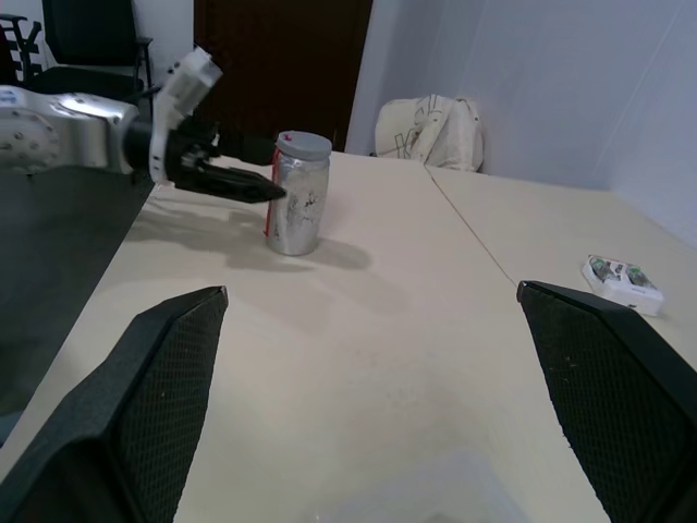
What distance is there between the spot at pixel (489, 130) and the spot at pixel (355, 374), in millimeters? Around 1135 millimeters.
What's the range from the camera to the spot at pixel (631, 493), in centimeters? Estimated at 6.6 centimeters.
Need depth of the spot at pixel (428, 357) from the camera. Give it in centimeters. That's 34.5 centimeters.
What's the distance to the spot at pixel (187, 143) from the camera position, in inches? 14.5 inches, roughly.
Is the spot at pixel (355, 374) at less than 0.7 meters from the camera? yes
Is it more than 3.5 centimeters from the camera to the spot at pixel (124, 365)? yes
